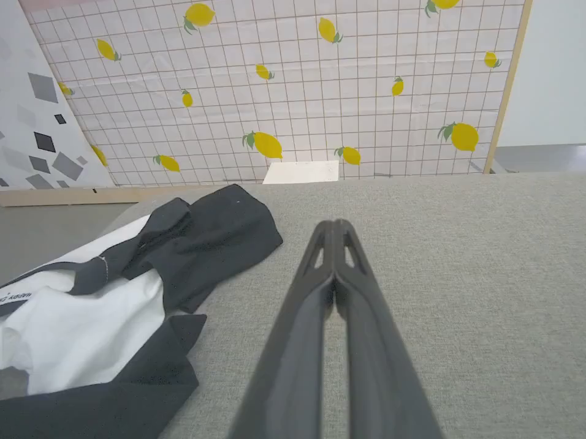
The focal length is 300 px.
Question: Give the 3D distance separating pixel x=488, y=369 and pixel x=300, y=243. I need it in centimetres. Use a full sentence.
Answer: From pixel x=488, y=369 to pixel x=300, y=243 it is 20.2 cm.

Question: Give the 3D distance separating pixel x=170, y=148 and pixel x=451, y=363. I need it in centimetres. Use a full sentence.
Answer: From pixel x=170, y=148 to pixel x=451, y=363 it is 100.5 cm.

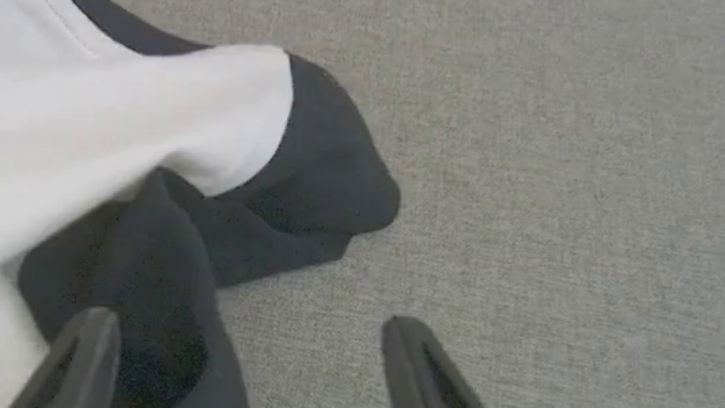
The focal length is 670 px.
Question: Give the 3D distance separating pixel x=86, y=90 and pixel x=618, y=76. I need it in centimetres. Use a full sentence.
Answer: From pixel x=86, y=90 to pixel x=618, y=76 it is 19.0 cm.

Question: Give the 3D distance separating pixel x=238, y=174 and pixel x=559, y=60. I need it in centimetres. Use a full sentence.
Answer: From pixel x=238, y=174 to pixel x=559, y=60 it is 15.0 cm.

